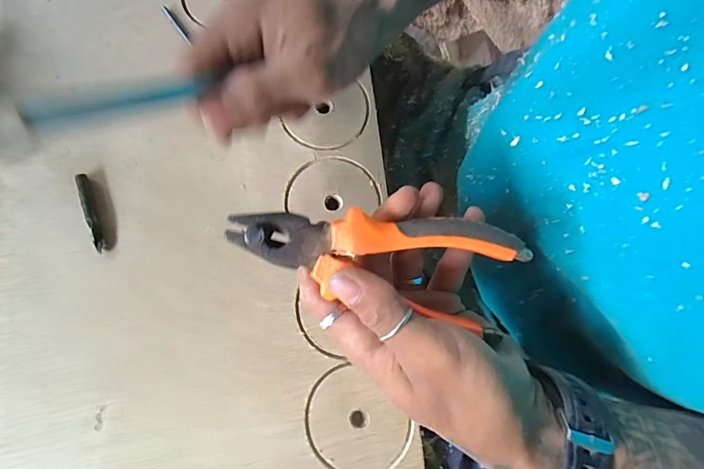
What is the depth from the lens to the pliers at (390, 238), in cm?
19.8
